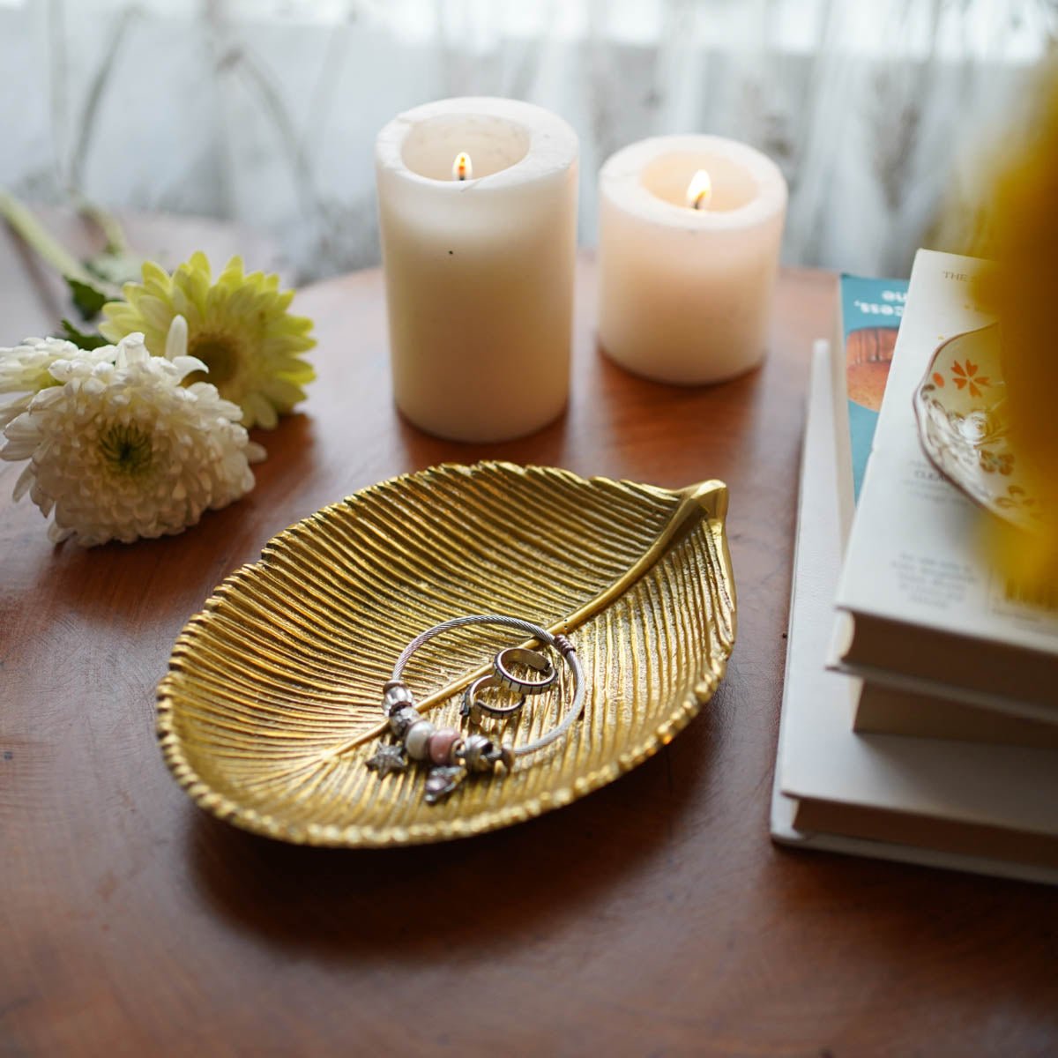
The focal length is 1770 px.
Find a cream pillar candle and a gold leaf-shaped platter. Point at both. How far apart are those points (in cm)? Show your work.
Cream pillar candle: at (480, 264), depth ~ 64.0 cm
Gold leaf-shaped platter: at (424, 572), depth ~ 60.8 cm
Gap across the image ~ 11.2 cm
Depth gap = 64.0 - 60.8 = 3.2 cm
Distance = sqrt(gap across the image**2 + depth gap**2) = sqrt(11.2**2 + 3.2**2) = 11.6 cm
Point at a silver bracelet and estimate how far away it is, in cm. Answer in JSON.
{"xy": [473, 747], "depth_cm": 53.3}
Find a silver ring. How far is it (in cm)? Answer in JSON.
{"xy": [529, 663], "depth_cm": 57.5}
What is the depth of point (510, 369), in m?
0.67
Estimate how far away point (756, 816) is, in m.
0.54
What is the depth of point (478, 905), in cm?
51.6
